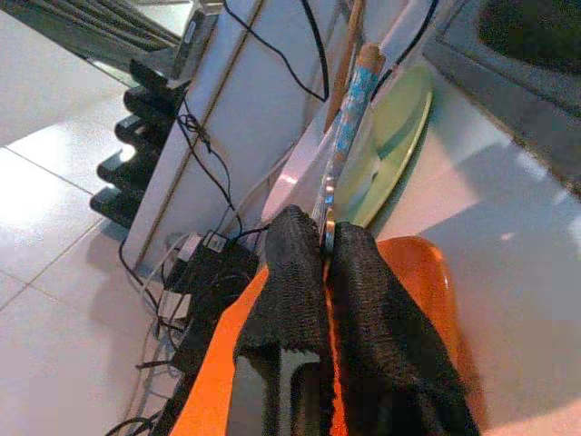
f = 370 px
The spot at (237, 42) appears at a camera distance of 0.487 m.
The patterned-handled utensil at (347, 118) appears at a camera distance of 0.109 m.
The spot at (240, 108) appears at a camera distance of 0.538 m.
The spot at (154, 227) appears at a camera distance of 0.691 m.
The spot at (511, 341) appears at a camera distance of 0.129 m.
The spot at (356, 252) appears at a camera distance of 0.078 m.
